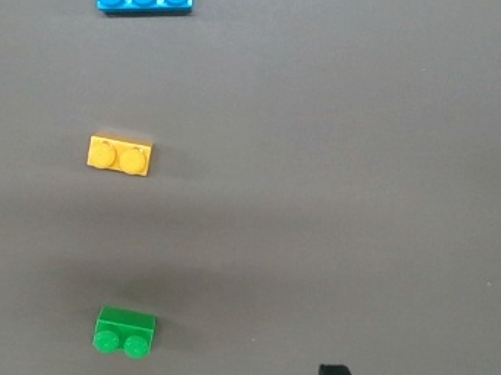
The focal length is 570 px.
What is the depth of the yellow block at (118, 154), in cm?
57.9
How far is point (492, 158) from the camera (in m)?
0.623
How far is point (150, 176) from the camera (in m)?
0.625
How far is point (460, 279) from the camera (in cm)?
64.7
